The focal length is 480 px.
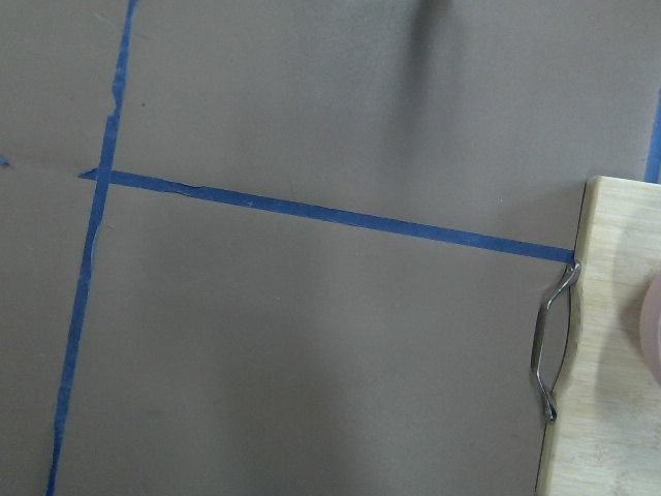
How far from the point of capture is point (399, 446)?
35.7cm

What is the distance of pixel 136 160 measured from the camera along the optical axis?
0.36 m

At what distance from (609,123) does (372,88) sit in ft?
0.58

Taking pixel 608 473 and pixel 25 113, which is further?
pixel 25 113

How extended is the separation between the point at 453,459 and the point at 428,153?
229 mm

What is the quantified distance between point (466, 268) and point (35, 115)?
345 mm

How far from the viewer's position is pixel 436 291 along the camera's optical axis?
0.35 m

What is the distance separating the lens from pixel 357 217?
356 millimetres

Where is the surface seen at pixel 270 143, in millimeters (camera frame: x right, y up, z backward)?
(-46, 77, -357)

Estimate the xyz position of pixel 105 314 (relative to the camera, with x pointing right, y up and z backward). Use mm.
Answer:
(-171, -52, -361)

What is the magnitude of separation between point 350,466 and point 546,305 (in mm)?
189

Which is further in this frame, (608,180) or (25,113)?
(25,113)

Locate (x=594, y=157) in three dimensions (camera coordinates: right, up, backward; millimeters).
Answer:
(193, 65, -351)

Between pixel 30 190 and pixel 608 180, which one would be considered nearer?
pixel 608 180

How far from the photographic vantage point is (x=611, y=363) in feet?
1.11

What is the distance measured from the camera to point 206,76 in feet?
1.17

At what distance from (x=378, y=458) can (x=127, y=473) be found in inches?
7.51

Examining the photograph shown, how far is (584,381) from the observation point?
338mm

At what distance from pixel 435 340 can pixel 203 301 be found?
17.6 cm

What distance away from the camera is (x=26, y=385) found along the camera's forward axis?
14.31 inches

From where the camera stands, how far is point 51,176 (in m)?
0.36
